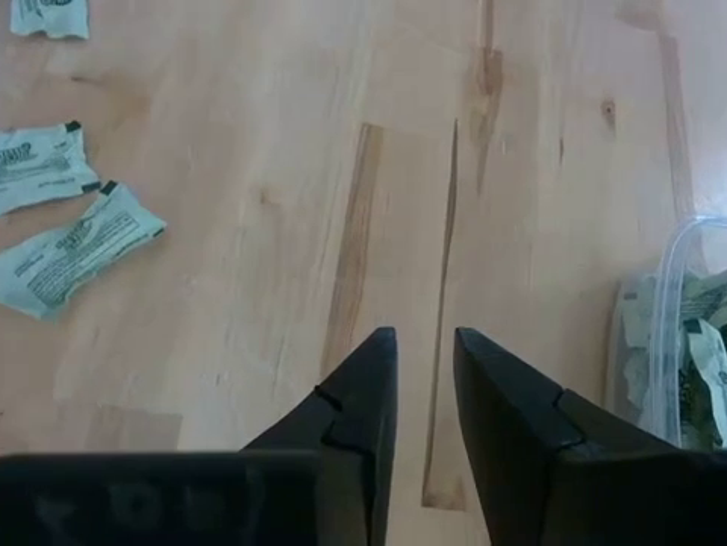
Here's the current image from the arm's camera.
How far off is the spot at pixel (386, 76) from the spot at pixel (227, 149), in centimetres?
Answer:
8.4
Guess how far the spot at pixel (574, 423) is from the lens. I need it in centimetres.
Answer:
6.5
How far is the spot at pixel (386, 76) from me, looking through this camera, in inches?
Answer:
9.2
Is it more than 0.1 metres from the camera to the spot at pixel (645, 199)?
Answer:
Yes.
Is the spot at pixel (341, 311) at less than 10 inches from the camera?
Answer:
Yes.
